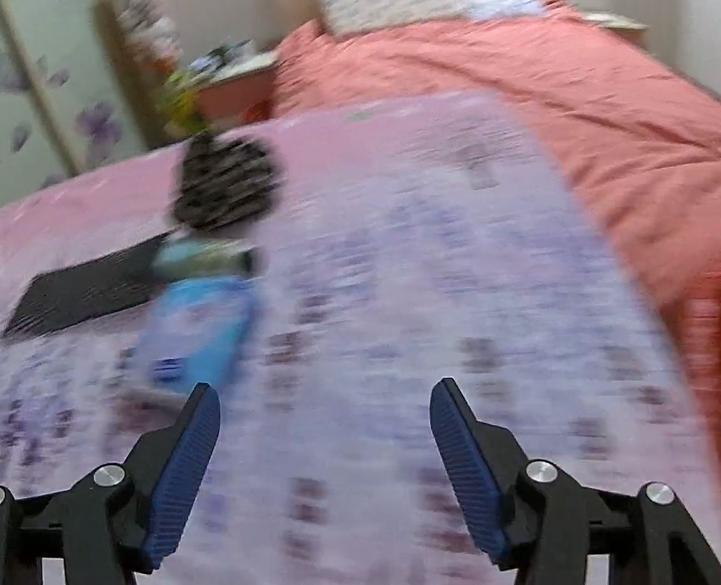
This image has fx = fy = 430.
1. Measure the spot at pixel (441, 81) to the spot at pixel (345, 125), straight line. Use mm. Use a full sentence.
The spot at pixel (345, 125) lies at a distance from the spot at pixel (441, 81) of about 927 mm.
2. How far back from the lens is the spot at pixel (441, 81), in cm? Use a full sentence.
In camera coordinates, the spot at pixel (441, 81) has a depth of 115.4 cm.
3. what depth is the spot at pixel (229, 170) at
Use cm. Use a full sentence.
The estimated depth of the spot at pixel (229, 170) from the camera is 26.3 cm.
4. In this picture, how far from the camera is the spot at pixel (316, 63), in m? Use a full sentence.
The z-distance from the camera to the spot at pixel (316, 63) is 1.428 m.
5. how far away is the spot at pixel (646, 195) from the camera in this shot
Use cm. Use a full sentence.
The distance between the lens and the spot at pixel (646, 195) is 63.0 cm.
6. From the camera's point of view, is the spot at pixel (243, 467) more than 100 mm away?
Yes.
